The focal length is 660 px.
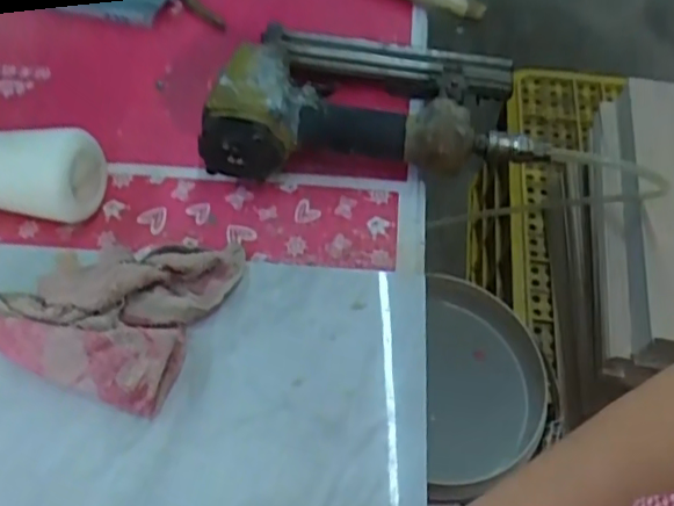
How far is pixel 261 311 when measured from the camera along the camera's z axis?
44.3cm

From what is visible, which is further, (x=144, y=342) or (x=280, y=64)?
(x=280, y=64)

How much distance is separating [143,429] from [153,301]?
0.080m

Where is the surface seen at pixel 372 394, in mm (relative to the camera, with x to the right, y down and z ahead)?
(22, 88, 414)

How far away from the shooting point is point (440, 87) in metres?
0.546

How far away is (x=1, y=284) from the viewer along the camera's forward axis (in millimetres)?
442

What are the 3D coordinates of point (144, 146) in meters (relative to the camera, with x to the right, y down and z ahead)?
(-0.159, -0.087, 0.546)

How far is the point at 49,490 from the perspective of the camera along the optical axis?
375 mm

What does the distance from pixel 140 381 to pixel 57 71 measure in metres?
0.326

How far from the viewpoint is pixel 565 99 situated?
116.7 cm

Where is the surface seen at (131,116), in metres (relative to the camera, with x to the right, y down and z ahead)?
(-0.173, -0.115, 0.560)

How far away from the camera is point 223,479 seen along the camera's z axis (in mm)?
384

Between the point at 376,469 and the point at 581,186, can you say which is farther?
the point at 581,186

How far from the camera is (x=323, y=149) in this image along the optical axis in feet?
1.647

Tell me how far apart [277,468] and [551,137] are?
2.860 ft

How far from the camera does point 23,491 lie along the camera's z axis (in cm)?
37.5

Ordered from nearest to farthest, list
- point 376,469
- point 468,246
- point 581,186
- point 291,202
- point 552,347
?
1. point 376,469
2. point 291,202
3. point 581,186
4. point 552,347
5. point 468,246

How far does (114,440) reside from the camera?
38.8cm

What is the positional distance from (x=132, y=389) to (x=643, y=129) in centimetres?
69.0

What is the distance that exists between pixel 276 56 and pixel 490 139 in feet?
0.585

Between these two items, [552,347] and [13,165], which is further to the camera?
[552,347]

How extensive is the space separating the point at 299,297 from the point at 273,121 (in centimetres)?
12.5

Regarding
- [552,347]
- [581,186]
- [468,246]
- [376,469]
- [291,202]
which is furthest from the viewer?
[468,246]
